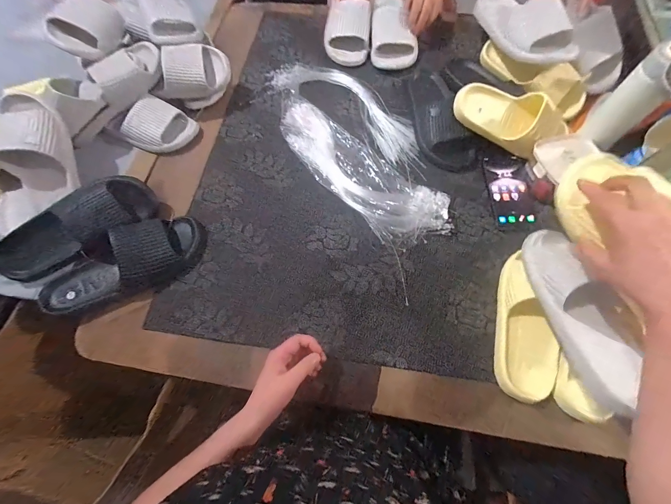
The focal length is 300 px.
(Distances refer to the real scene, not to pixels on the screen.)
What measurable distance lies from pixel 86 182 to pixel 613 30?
3.680ft

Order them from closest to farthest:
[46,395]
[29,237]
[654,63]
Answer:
[654,63] < [29,237] < [46,395]

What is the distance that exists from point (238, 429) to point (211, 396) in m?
0.256

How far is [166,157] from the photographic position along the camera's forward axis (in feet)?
2.166

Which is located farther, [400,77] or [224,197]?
[400,77]

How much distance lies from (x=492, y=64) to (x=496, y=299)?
0.531 meters

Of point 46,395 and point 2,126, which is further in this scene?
point 46,395

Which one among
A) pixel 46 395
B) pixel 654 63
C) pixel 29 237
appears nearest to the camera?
pixel 654 63

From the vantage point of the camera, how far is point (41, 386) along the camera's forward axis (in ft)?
1.947

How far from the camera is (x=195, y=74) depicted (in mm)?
639

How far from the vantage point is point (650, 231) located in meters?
0.290

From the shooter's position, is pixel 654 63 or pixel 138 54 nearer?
pixel 654 63

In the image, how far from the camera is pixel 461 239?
55.2cm

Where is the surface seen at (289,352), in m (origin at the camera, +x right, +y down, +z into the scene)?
(-0.065, 0.143, 0.429)

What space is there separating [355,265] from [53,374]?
0.647m

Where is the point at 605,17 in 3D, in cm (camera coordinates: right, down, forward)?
(56.7, -49.2, 62.9)

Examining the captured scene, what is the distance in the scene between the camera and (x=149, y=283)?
1.782 feet

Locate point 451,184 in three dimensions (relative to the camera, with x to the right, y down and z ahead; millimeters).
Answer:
(230, -133, 595)

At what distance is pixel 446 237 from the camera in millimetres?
552

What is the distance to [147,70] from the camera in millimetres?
635

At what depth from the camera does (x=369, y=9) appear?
0.714 metres

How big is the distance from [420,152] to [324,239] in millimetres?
278

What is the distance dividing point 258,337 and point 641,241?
49.8 cm
